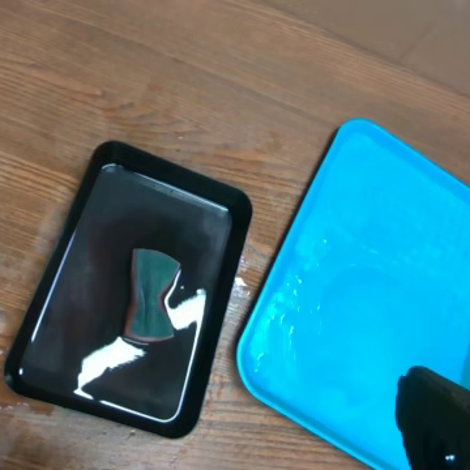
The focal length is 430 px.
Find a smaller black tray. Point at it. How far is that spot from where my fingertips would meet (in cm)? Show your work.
Where the fingertips would meet: pixel (188, 385), depth ~ 9.5 cm
Smaller black tray: pixel (149, 206), depth ~ 48.6 cm
Forward = object depth - fingertip depth = 48.6 - 9.5 = 39.1 cm
Right of the fingertips ~ -4.9 cm
Down from the fingertips ~ -6.7 cm
Distance = sqrt(forward**2 + right**2 + down**2) = sqrt(39.1**2 + (-4.9)**2 + (-6.7)**2) = 40.0 cm
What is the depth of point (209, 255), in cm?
48.9
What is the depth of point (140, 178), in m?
0.490
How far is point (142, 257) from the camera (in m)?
0.441
